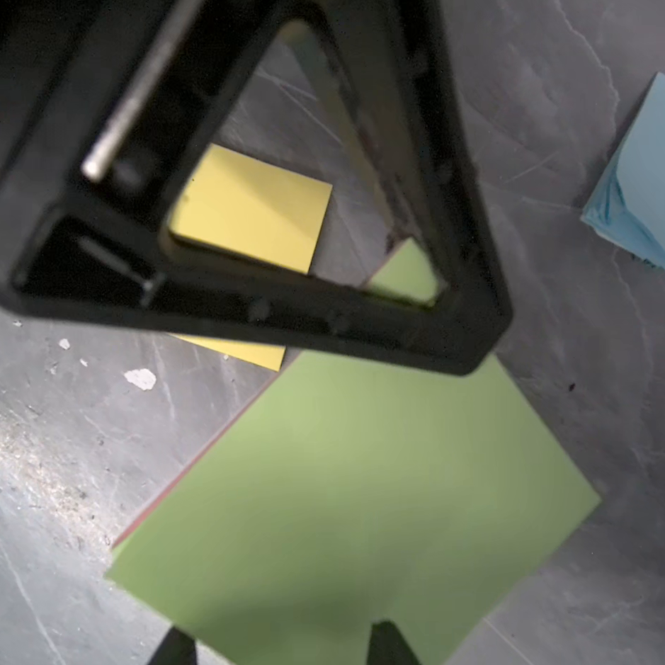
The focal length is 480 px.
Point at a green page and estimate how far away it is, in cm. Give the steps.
Location: (387, 489)
Edge pixels: (234, 663), (501, 366)
Size in pixels = √((501 - 234)² + (663 - 366)²) = 399 px
Physical size ≈ 7.4 cm
Distance = focal length × physical size / size in pixels = 480 × 7.4 / 399 = 8.9 cm
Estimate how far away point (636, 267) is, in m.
0.21
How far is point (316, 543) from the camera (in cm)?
9.0
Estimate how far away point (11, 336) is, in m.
0.21
